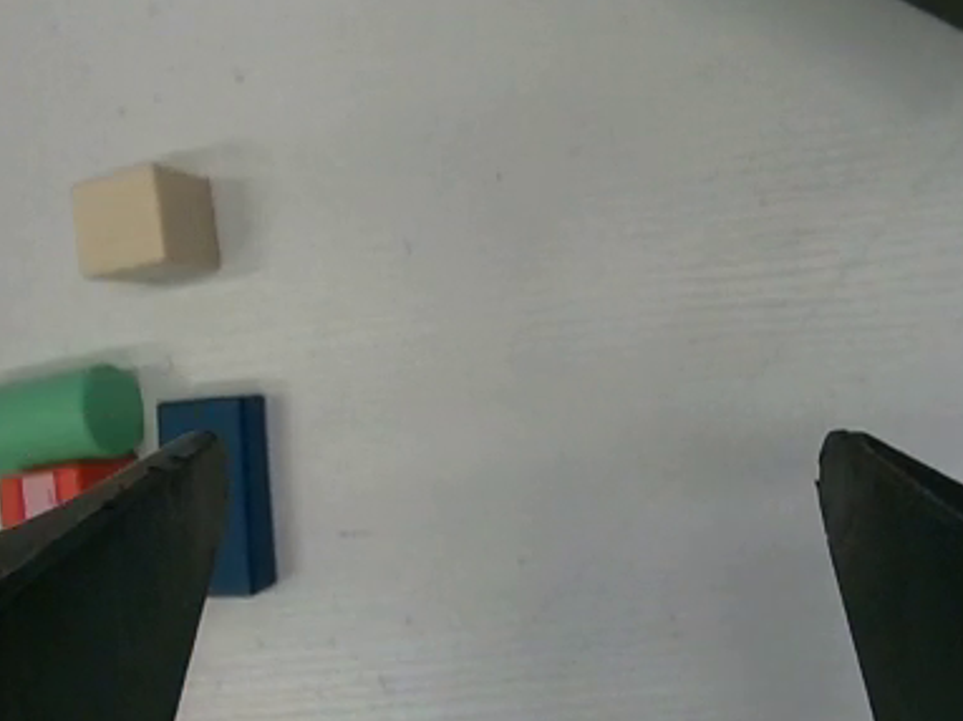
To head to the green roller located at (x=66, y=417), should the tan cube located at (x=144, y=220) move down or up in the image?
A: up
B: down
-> B
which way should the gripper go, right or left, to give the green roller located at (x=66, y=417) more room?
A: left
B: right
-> B
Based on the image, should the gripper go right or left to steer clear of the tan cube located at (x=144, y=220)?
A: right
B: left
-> A
